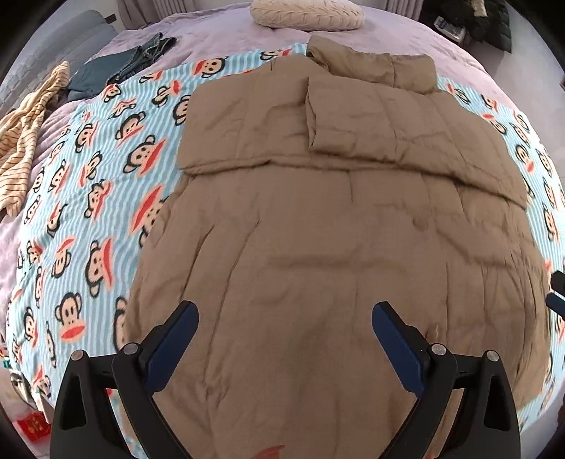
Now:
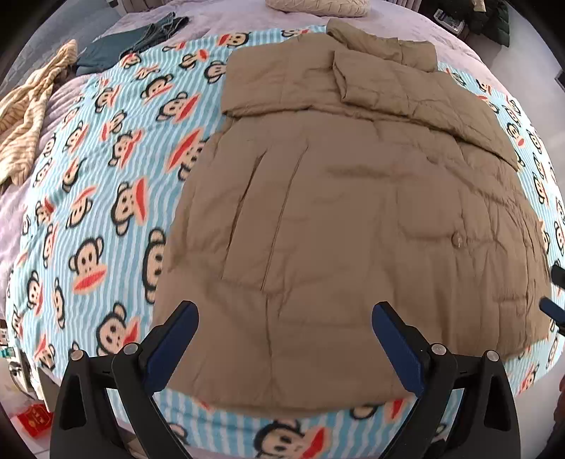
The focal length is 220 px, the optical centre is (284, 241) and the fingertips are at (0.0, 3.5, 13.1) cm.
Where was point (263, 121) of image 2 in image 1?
[216, 183]
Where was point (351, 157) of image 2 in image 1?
[308, 236]
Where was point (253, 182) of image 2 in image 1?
[194, 272]
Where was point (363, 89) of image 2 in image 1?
[338, 131]
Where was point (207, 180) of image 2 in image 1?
[154, 263]
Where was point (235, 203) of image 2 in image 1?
[178, 293]
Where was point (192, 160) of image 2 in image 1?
[152, 223]
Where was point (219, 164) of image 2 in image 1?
[166, 243]
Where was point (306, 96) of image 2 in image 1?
[265, 148]
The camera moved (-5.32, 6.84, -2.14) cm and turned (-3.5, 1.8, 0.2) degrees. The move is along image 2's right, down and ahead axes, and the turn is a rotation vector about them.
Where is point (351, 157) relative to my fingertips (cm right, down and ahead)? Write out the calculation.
In image 1: (308, 236)
Lens distortion: too large to triangulate
Estimated depth ≈ 19.8 cm
Right of the camera ≈ 6.6 cm
Down from the camera ≈ -8.3 cm
From the fingertips = (right, down, depth) - fingertips = (6.6, -8.3, 19.8) - (0.0, 3.5, 13.1) = (6.6, -11.8, 6.7) cm
Between the fingers? no
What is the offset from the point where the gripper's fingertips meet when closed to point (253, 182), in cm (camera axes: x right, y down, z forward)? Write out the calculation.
In image 1: (194, 272)
Lens distortion: small
Without the rotation = (194, 272) rotated by (3.5, -1.8, -0.2) degrees = (187, 259)
Parallax in y = 259 - 182 = 77 px
Pixels from centre = 259 - 241 = 18 px
Depth = (focal length · move down - pixels from centre · move ahead) / parallax = (220 · 6.84 - 18 · (-2.14)) / 77 = (1504.8 - (-38.52)) / 77 = 1543.32 / 77 = 20.0 cm
Right of the camera ≈ -2.9 cm
Down from the camera ≈ -5.5 cm
From the fingertips = (right, down, depth) - fingertips = (-2.9, -5.5, 20.0) - (0.0, 3.5, 13.1) = (-2.9, -9.0, 6.9) cm
Between the fingers? no
